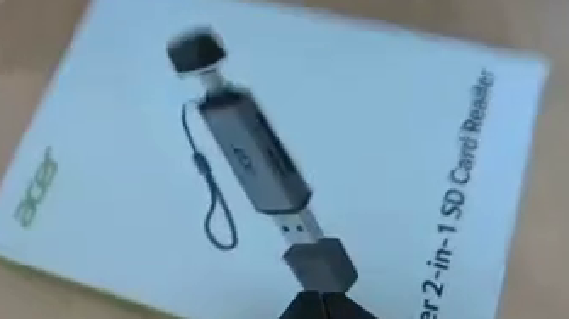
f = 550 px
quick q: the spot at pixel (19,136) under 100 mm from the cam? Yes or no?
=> no
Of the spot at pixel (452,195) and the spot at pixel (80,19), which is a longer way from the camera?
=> The spot at pixel (80,19) is further.
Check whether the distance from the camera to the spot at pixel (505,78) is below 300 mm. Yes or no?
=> yes
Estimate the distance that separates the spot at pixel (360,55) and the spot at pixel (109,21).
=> It comes to 67 mm.
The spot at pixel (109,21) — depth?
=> 147 mm, roughly.
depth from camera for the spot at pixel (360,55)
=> About 153 mm.
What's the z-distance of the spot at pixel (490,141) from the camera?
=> Somewhere near 140 mm.
